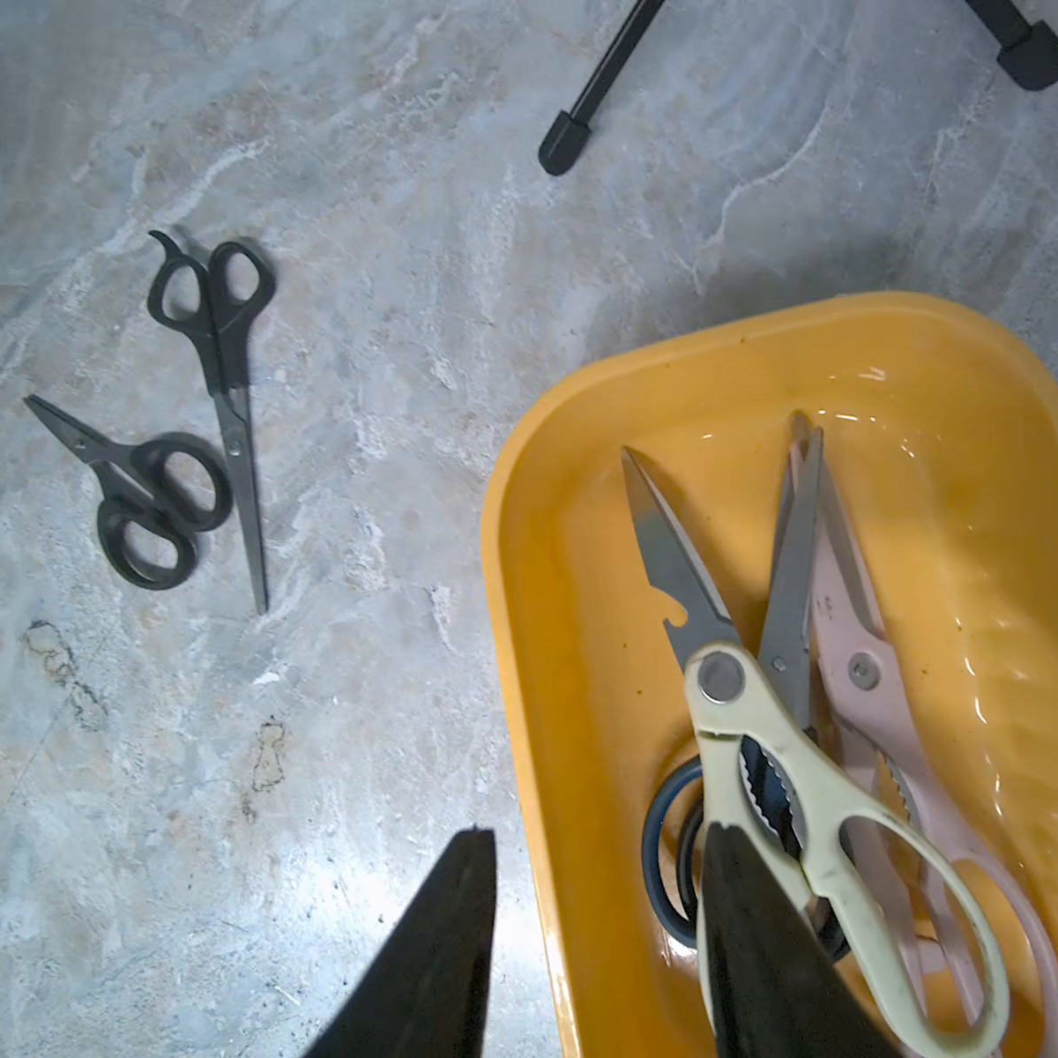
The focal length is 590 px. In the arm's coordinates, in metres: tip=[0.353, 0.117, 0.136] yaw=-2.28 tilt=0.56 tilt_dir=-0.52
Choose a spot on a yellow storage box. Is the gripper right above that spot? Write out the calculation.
Yellow storage box: pixel (505, 594)
Spot straight below the gripper: (630, 697)
Offset right in the picture ≈ -0.034 m
Offset up in the picture ≈ 0.037 m
Picture right, in the arm's axes = (cos(yaw), sin(yaw)) = (cos(-2.28), sin(-2.28)) = (-0.651, -0.759)
Picture up, in the arm's axes = (-sin(yaw), cos(yaw)) = (0.759, -0.651)
Move = offset right × picture right + offset up × picture up = -0.034 × (-0.651, -0.759) + 0.037 × (0.759, -0.651) = (0.050, 0.002) m
Target = tip + move = (0.353, 0.117) + (0.050, 0.002) = (0.403, 0.119) m
Length of the move = √(0.050² + 0.002²) = 0.050 m
Lined up (within 0.02 m)? 0.050 ≥ 0.02, so no
